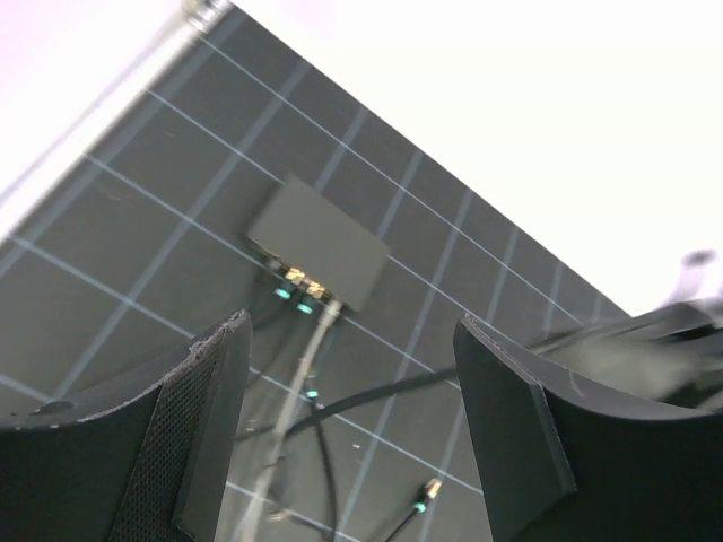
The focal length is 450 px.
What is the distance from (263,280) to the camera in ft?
1.669

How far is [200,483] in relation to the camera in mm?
101

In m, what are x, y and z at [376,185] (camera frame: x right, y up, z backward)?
(0.020, 0.123, -0.621)

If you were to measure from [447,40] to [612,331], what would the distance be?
0.446 m

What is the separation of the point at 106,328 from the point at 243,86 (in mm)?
339

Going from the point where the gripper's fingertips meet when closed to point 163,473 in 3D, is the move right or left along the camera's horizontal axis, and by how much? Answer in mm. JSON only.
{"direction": "left", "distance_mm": 34}

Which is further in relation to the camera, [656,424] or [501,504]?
[501,504]

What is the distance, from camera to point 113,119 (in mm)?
480

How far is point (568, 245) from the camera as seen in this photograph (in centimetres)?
74.2

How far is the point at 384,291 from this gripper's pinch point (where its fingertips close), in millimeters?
432

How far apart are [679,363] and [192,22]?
2.065ft

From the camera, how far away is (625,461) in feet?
0.186

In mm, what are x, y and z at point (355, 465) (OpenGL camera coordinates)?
(-8, -218, -500)

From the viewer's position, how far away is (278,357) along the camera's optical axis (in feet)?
1.616

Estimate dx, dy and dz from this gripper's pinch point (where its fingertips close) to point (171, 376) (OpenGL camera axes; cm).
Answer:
(-3.7, -0.3, 5.7)

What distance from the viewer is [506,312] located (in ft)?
2.205

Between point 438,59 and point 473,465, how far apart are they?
0.524m

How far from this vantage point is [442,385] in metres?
0.582

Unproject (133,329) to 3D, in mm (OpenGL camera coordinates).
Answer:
(-225, -55, -434)

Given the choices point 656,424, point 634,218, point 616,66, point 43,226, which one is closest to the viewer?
point 656,424

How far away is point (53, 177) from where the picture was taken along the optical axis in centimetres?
43.7

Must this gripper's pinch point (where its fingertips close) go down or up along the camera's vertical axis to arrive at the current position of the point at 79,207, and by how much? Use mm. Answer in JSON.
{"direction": "up", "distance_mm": 85}

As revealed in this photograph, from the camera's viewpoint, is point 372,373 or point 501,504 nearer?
point 501,504

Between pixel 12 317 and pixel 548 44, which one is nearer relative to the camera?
pixel 12 317

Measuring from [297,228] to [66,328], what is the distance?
0.250 m

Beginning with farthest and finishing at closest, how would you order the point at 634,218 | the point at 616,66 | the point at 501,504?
1. the point at 634,218
2. the point at 616,66
3. the point at 501,504

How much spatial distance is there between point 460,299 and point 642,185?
290mm
